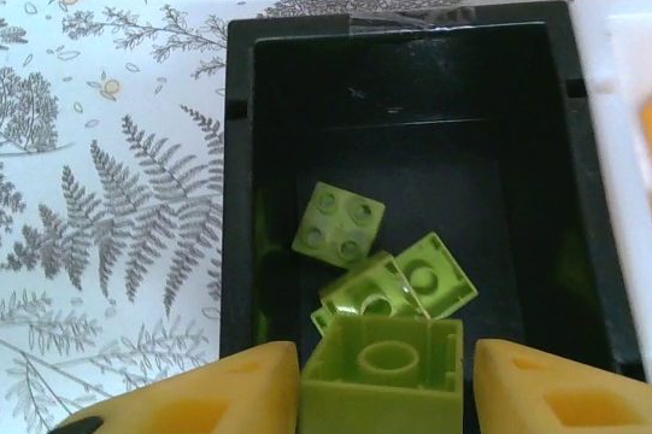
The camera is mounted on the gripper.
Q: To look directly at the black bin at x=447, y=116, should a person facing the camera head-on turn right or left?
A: Left
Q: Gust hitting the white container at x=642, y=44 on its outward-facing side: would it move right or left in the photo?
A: Left
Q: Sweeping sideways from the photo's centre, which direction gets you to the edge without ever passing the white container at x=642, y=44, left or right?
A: Left
